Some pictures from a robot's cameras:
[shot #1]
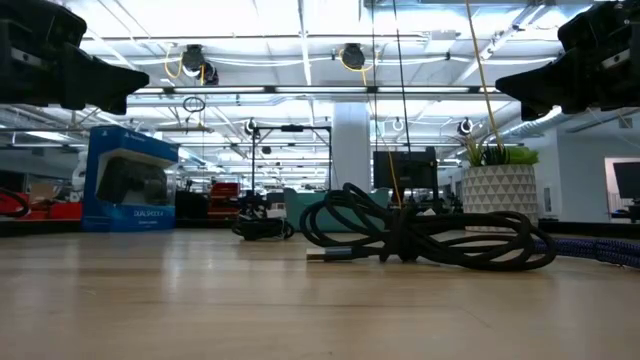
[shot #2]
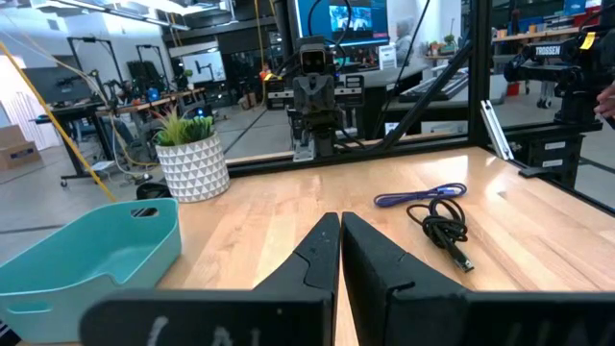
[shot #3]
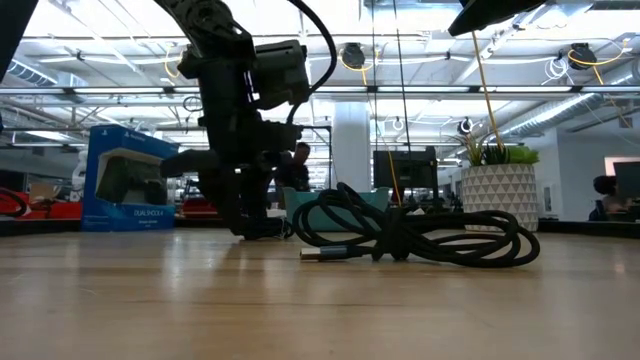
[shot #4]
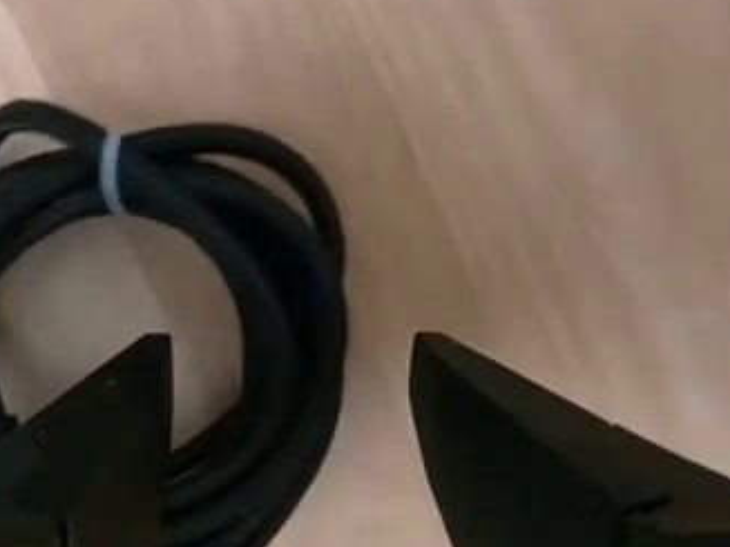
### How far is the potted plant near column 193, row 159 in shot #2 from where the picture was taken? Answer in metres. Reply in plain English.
From the lens, the potted plant near column 193, row 159 in shot #2 is about 0.62 metres away.

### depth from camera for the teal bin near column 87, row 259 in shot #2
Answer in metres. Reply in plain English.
The camera sees the teal bin near column 87, row 259 in shot #2 at a depth of 0.43 metres.

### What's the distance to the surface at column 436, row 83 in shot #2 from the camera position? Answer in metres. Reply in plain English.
The surface at column 436, row 83 in shot #2 appears at a camera distance of 0.69 metres.

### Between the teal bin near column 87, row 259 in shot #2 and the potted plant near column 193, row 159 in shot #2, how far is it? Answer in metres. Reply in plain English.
The direct distance between the potted plant near column 193, row 159 in shot #2 and the teal bin near column 87, row 259 in shot #2 works out to 0.26 metres.

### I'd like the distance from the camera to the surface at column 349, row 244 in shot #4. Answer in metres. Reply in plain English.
From the lens, the surface at column 349, row 244 in shot #4 is about 0.11 metres away.

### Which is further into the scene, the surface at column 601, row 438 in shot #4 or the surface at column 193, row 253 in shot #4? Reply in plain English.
Comparing the surface at column 193, row 253 in shot #4 and the surface at column 601, row 438 in shot #4, the more distant object is the surface at column 193, row 253 in shot #4.

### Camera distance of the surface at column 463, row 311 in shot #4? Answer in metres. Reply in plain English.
Along the camera's viewing axis, the surface at column 463, row 311 in shot #4 is 0.11 metres out.

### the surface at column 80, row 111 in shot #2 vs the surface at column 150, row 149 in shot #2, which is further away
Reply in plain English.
Between the surface at column 80, row 111 in shot #2 and the surface at column 150, row 149 in shot #2, the more distant from the lens is the surface at column 150, row 149 in shot #2.

